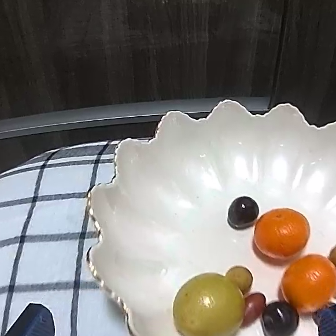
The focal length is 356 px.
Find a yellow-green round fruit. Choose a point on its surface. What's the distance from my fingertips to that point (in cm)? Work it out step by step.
Where the fingertips would meet: at (185, 304), depth ≈ 13.1 cm
Yellow-green round fruit: at (207, 308), depth ≈ 22.2 cm
Forward = object depth - fingertip depth = 22.2 - 13.1 = 9.1 cm
Right of the fingertips ≈ 1.4 cm
Down from the fingertips ≈ 2.7 cm
Distance = sqrt(forward^2 + right^2 + down^2) = sqrt(9.1^2 + 1.4^2 + 2.7^2) = 9.6 cm
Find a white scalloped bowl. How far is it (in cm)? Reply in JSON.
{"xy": [190, 176], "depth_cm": 34.3}
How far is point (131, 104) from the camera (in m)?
0.57
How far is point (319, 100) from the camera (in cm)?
60.1
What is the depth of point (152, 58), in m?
0.51
